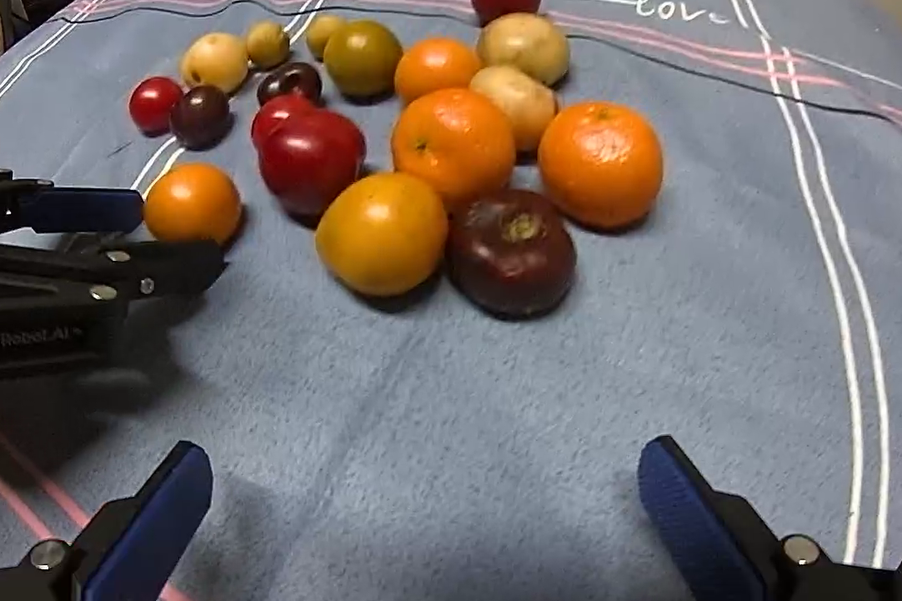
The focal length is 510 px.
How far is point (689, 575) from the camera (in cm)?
8.2
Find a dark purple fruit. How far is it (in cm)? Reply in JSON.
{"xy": [302, 78], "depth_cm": 22.0}
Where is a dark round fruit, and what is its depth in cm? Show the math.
Position in the image: (510, 247)
Endpoints: (482, 197), (537, 315)
Size in pixels = √((537 - 482)² + (315 - 197)²) = 130 px
Real size ≈ 4.1 cm
Distance from the camera = focal length · real size / size in pixels = 510 · 4.1 / 130 = 16.1 cm
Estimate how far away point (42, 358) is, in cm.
9.6
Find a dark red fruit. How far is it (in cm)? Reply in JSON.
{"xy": [153, 97], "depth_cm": 22.7}
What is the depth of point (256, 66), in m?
0.27
